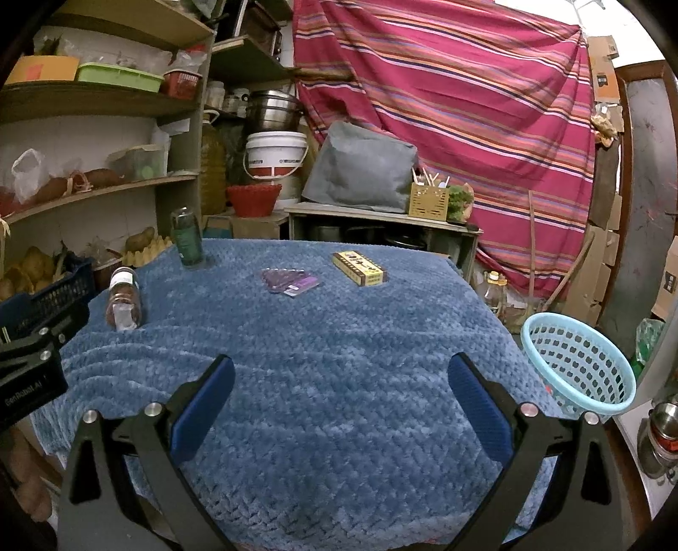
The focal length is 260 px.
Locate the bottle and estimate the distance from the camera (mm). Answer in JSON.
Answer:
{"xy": [187, 237], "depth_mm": 448}

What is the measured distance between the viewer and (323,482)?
0.140 m

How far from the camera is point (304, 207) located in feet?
3.316

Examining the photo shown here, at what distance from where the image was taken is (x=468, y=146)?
109.4 centimetres

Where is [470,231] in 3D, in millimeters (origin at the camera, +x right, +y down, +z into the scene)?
(474, -170, 853)

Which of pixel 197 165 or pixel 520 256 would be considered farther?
pixel 520 256

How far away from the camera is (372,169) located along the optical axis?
952mm

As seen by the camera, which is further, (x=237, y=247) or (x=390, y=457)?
(x=237, y=247)

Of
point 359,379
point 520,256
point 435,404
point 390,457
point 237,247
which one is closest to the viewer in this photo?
point 390,457

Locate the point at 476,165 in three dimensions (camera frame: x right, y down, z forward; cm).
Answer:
(70.8, -58.5, 112.9)

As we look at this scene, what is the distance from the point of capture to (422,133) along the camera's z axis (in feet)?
3.642

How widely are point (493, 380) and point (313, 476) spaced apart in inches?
8.13

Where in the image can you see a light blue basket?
(578, 364)

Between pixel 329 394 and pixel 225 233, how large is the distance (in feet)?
2.838

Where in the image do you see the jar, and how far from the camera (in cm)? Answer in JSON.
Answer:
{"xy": [124, 303], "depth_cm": 27.0}

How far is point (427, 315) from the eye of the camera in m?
0.367

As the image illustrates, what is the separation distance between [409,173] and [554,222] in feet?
3.412

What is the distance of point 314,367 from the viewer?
0.258 m

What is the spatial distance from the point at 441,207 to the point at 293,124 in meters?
0.793

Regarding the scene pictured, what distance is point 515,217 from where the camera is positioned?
1.211 metres
